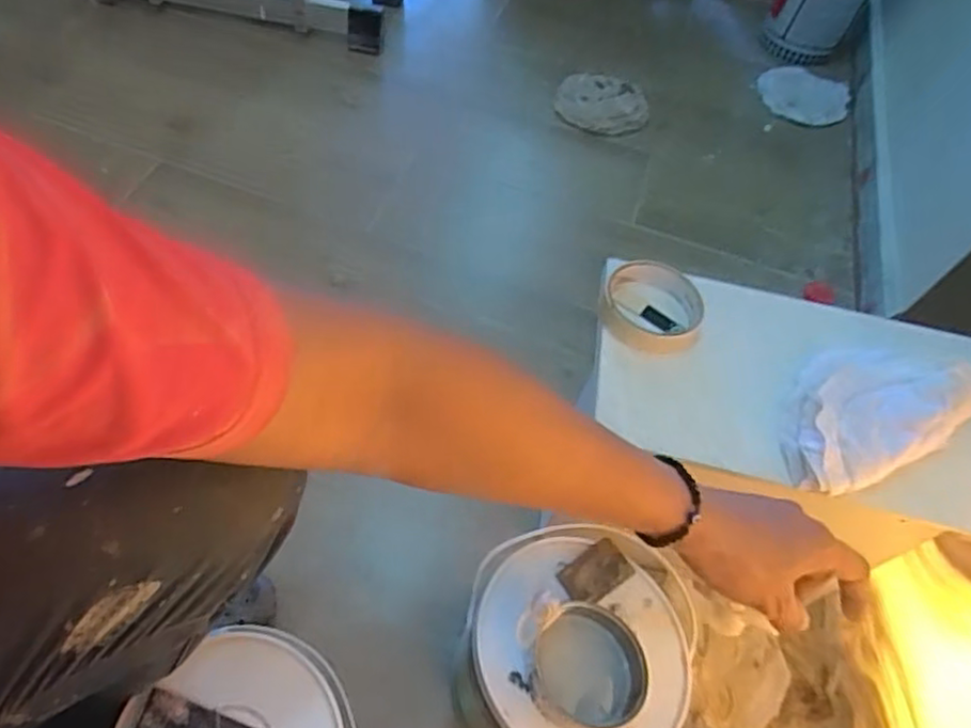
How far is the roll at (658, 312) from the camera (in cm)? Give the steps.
Opposite edges: (599, 306), (704, 306)
Real size ≈ 9.3 cm
Size in the image = 704 − 599 = 105 px
Focal length ≈ 680 px
Distance from the camera = focal length × real size / size in the image = 680 × 9.3 / 105 = 60.2 cm
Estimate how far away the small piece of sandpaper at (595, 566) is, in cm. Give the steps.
Opposite edges: (566, 596), (623, 551)
Real size ≈ 6.3 cm
Size in the image = √((623 − 566)² + (596 − 551)²) = 73 px
Distance from the camera = focal length × real size / size in the image = 680 × 6.3 / 73 = 58.7 cm
